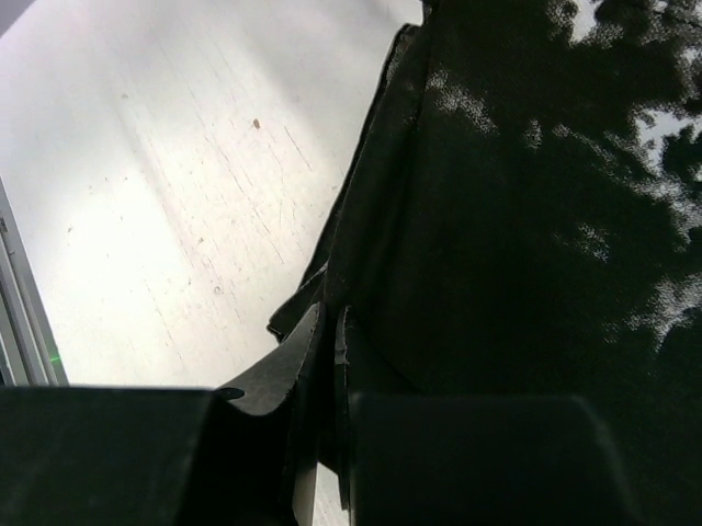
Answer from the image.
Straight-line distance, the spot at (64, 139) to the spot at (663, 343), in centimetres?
About 39.3 cm
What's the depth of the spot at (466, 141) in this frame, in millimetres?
About 142 mm
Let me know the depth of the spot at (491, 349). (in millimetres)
About 146 mm
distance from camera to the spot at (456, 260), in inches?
About 5.8 in
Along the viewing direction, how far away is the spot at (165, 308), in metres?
About 0.270 m
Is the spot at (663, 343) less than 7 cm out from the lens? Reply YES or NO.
NO
